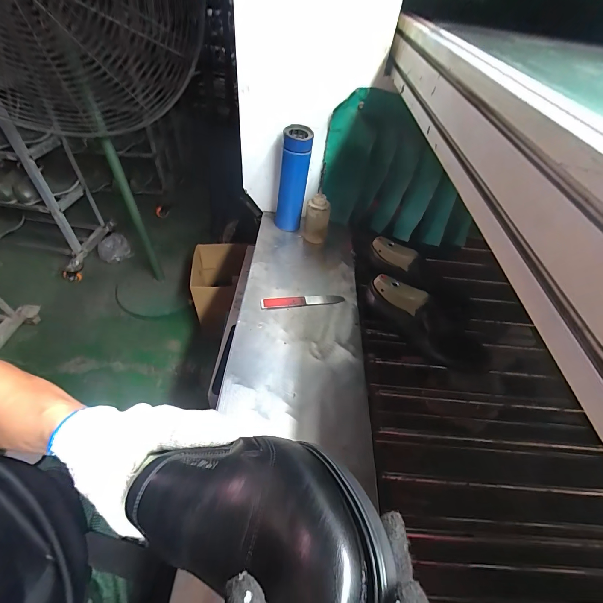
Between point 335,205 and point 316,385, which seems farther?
point 335,205

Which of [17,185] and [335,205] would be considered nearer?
[335,205]

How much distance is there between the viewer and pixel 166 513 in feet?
0.697

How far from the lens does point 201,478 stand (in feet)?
0.722

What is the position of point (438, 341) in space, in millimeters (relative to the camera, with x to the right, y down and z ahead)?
(268, 78, 580)

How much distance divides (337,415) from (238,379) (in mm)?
164

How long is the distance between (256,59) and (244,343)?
0.445m

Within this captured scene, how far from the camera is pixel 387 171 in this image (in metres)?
0.703

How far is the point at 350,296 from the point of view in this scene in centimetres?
61.5

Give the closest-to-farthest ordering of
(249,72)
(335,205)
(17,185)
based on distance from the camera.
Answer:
(249,72)
(335,205)
(17,185)

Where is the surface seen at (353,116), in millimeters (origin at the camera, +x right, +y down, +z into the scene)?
(110, -393, 630)

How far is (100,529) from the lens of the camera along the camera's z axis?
378 mm

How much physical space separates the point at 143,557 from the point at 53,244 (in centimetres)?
170.4

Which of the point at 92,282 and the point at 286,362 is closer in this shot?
the point at 286,362

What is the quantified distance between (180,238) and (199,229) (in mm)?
134

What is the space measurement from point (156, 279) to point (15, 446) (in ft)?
4.167

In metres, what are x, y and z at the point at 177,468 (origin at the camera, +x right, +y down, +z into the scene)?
(-0.098, 0.131, 0.233)

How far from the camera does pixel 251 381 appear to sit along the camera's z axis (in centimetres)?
47.7

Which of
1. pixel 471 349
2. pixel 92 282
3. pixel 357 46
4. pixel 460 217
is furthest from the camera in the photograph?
pixel 92 282

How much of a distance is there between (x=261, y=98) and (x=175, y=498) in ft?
2.234

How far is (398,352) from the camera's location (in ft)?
2.041

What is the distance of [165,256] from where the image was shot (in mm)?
1559

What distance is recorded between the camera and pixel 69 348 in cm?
126.7
